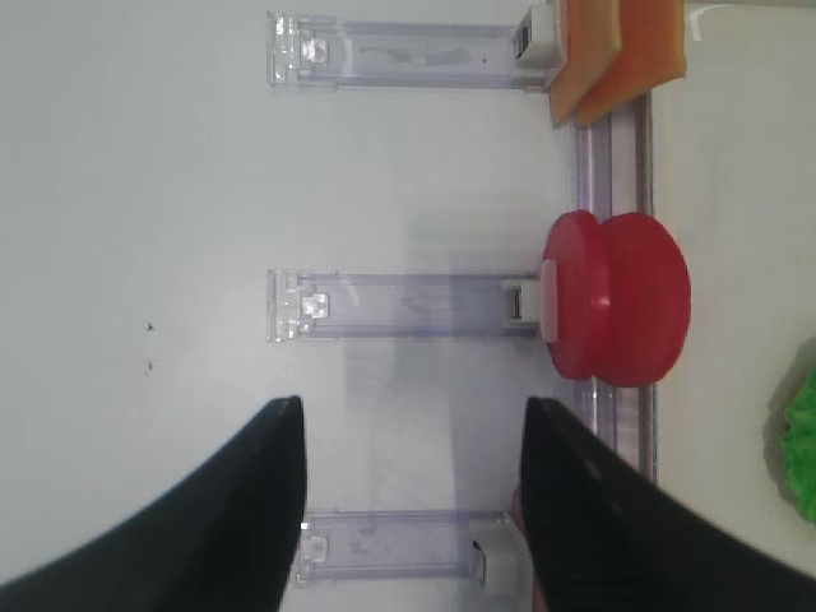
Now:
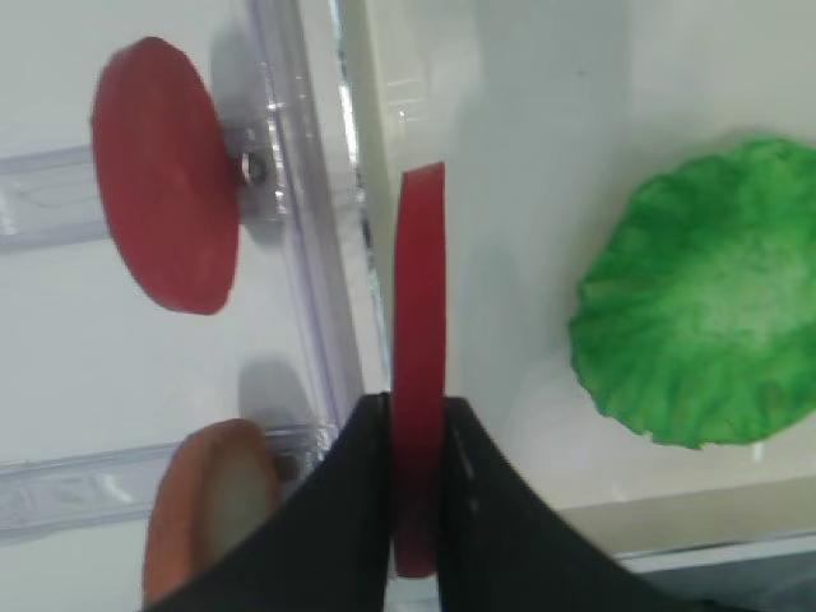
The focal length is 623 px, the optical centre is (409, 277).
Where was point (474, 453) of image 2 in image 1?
on the gripper
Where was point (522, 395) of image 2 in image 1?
[727, 501]
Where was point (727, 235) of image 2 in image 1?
out of view
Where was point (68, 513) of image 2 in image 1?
[355, 564]
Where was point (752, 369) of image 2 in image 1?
out of view
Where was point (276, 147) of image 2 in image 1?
hidden
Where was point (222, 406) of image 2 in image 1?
[501, 480]
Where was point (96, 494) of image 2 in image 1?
[384, 548]
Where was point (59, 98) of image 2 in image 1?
[450, 243]
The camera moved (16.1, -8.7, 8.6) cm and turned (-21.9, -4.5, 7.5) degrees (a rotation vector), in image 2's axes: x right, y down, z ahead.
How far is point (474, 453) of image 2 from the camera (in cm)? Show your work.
In image 1: it moves with the camera, so can't triangulate
Estimated depth: about 9.3 cm
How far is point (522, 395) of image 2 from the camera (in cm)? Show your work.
In image 1: (727, 501)
Lens distortion: small
With the camera's turn undone = (727, 501) rotated by (21.9, 4.5, -7.5) degrees = (785, 213)
Disparity in x = 785 - 522 = 263 px
Pixels from centre = 785 - 409 = 376 px
Depth = (focal length * move right - pixels from centre * move ahead) / disparity = (623 * 16.1 - 376 * 8.6) / 263 = (10030.3 - 3233.6) / 263 = 6796.7 / 263 = 25.8 cm
